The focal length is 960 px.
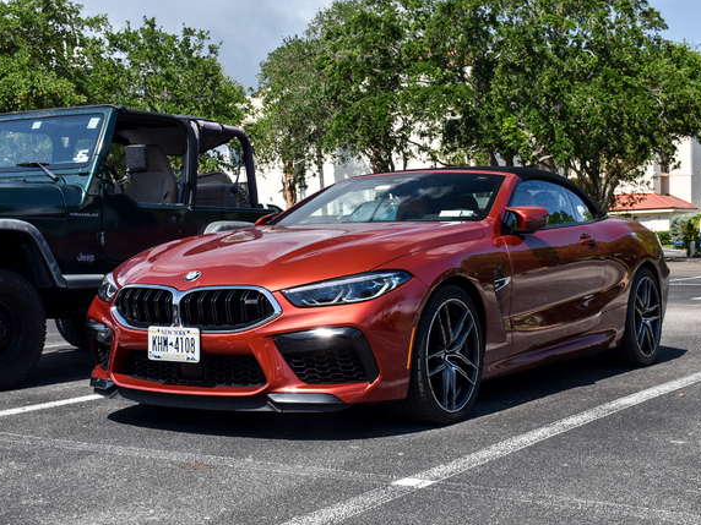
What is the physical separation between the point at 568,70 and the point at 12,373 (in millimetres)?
27583

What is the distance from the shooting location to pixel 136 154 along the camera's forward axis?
293 inches

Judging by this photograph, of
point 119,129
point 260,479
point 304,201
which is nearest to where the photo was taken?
point 260,479

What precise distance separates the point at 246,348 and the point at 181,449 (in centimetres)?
56

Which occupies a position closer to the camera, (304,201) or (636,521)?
(636,521)

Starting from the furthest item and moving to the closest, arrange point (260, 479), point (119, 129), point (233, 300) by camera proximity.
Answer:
point (119, 129)
point (233, 300)
point (260, 479)

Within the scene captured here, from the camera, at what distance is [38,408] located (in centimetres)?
570

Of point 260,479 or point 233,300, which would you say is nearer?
point 260,479

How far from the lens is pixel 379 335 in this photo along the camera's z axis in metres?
4.55

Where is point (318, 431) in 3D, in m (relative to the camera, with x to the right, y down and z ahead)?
(-0.17, 0.86, 4.90)

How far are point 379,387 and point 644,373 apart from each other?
2915 millimetres

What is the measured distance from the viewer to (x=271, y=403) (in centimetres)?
458

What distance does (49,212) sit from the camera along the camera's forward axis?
6793 millimetres

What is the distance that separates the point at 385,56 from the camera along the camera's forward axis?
113 feet

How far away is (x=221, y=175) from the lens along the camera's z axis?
374 inches

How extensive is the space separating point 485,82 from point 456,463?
100 feet

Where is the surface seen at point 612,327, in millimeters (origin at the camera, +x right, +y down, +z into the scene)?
(1838, 456, 6742)

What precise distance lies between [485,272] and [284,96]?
137 ft

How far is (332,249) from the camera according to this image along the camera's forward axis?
4887 millimetres

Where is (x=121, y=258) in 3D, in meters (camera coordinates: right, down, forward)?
(-1.75, -0.03, 7.37)

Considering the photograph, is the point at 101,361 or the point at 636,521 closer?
the point at 636,521

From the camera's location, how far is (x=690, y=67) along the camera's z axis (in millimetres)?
35495

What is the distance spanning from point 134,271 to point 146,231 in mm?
2404
